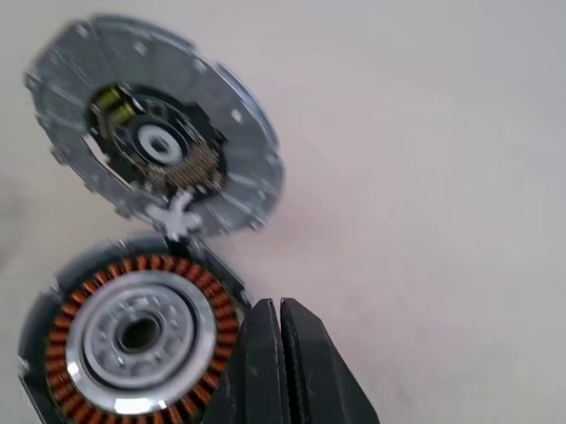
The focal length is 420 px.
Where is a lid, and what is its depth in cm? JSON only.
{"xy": [162, 132], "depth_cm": 13.6}
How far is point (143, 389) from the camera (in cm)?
14.6
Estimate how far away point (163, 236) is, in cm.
17.8
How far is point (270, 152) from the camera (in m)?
0.121
